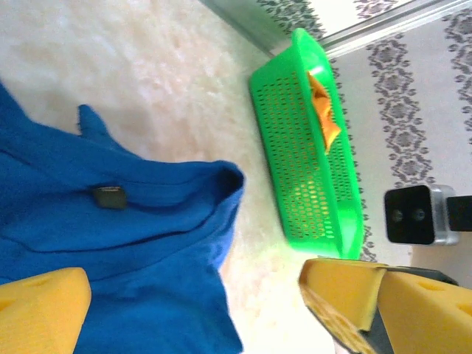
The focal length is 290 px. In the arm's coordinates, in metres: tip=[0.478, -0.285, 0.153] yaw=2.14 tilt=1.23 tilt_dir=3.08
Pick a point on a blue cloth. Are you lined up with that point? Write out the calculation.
Blue cloth: pixel (151, 256)
Spot straight below the gripper: (22, 291)
Error right in the image ≈ 0.049 m
Error up in the image ≈ 0.022 m
Image right, in the arm's axes = (cos(yaw), sin(yaw)) = (cos(2.14), sin(2.14)) = (-0.539, 0.842)
Image up, in the arm's axes = (-sin(yaw), cos(yaw)) = (-0.842, -0.539)
Move = error right × image right + error up × image up = 0.049 × (-0.539, 0.842) + 0.022 × (-0.842, -0.539) = (-0.045, 0.029) m
Goal = tip + move = (0.478, -0.285) + (-0.045, 0.029) = (0.433, -0.256) m
Distance to move = √((-0.045)² + 0.029²) = 0.054 m
Lined up (within 0.02 m)? 0.054 ≥ 0.02, so no
